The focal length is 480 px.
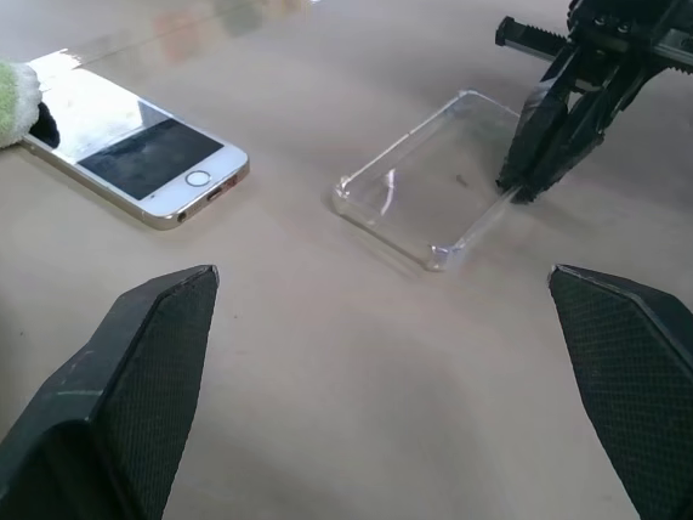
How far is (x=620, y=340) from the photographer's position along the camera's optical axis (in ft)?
0.253

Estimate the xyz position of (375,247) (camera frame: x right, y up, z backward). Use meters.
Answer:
(0.011, 0.005, -0.186)

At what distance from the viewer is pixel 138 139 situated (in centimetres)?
20.9

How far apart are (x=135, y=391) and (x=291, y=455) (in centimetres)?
7.4

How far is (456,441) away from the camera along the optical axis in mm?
133

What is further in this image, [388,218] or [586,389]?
[388,218]

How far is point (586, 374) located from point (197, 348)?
0.073m

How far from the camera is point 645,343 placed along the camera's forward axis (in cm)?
7.0

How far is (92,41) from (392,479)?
0.286 meters

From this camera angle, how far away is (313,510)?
118mm

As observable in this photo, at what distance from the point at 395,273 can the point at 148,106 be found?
14.7 cm

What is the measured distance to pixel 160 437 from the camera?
7.0 cm

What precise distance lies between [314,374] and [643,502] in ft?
0.301

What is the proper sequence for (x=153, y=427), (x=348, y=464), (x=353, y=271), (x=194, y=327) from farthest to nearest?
(x=353, y=271) → (x=348, y=464) → (x=194, y=327) → (x=153, y=427)

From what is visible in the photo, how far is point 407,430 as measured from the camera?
0.135 m

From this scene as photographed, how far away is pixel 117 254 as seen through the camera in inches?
6.70

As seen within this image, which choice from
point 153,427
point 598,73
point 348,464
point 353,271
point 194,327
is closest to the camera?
point 153,427

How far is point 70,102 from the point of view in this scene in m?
0.221

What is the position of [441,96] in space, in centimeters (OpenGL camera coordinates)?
(5.3, 9.2, -26.9)

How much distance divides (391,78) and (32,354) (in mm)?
227

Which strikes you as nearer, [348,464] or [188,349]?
[188,349]

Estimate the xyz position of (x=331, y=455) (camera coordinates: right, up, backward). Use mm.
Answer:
(-4, -53, -129)

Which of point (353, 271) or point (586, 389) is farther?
point (353, 271)
